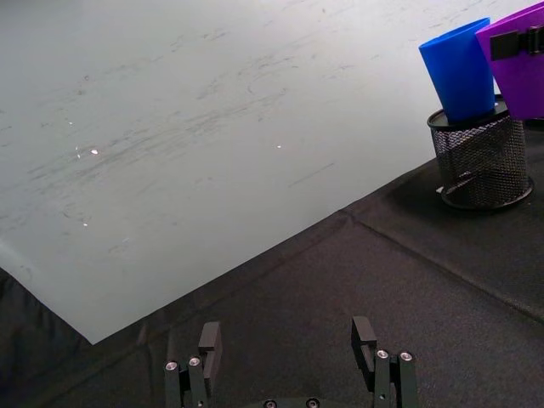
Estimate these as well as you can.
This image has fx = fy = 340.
The spot at (86, 196) is at a depth of 61.8 centimetres.
Between the spot at (512, 78) and the spot at (197, 336), the more distant from the lens is the spot at (197, 336).
Out of the spot at (375, 183) and the spot at (506, 66), closest to the camera is the spot at (506, 66).
The camera depth at the spot at (180, 49) is 58.9 centimetres.
Along the camera's viewing axis, the spot at (300, 319) is 32.2 centimetres out.
